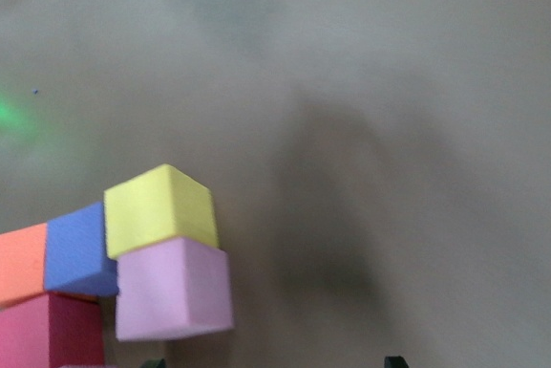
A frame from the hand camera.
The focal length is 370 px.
[request] After turning this image a quarter turn clockwise, is the yellow block @ (161, 204) above or below the orange block @ (17, 248)?
[reply] below
[request] Assuming grippers parked at each side edge of the image and the closer one picks things up, will the right gripper pick up the yellow block @ (161, 204)?
[reply] no
